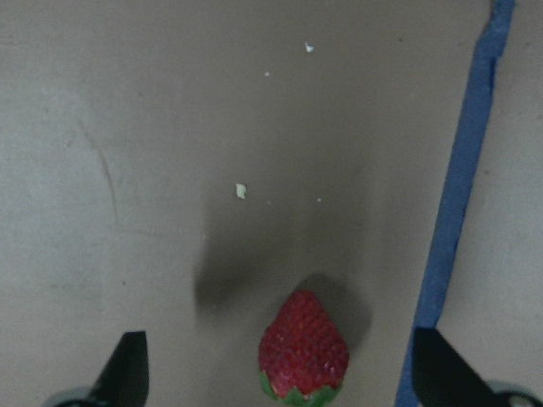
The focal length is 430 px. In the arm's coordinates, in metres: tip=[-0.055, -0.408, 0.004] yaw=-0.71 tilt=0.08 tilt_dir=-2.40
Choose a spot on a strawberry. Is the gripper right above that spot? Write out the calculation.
Strawberry: pixel (302, 351)
Going straight down, the gripper lands at: (278, 342)
Gap right in the image ≈ 0.007 m
Gap up in the image ≈ 0.004 m
Image right, in the arm's axes = (cos(yaw), sin(yaw)) = (cos(-0.71), sin(-0.71)) = (0.758, -0.652)
Image up, in the arm's axes = (-sin(yaw), cos(yaw)) = (0.652, 0.758)
Move = gap right × image right + gap up × image up = 0.007 × (0.758, -0.652) + 0.004 × (0.652, 0.758) = (0.008, -0.002) m
Goal = tip + move = (-0.055, -0.408) + (0.008, -0.002) = (-0.047, -0.410) m
Length of the move = √(0.008² + (-0.002)²) = 0.008 m
Lined up (within 0.02 m)? 0.008 < 0.02, so yes
